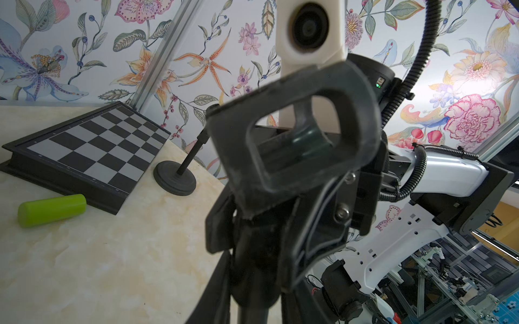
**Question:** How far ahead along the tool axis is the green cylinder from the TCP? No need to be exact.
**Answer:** The green cylinder is 119 mm ahead.

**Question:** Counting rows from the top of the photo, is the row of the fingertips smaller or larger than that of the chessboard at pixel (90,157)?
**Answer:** The row number is larger for the fingertips.

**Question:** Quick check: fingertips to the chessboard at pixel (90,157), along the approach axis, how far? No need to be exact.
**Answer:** Approx. 229 mm.

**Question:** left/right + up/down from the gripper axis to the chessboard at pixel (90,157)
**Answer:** Move the gripper 298 mm to the left and 58 mm down.

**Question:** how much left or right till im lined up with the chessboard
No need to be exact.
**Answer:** It's 298 mm to the left.

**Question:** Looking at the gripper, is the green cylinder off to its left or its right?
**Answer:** My answer: left.

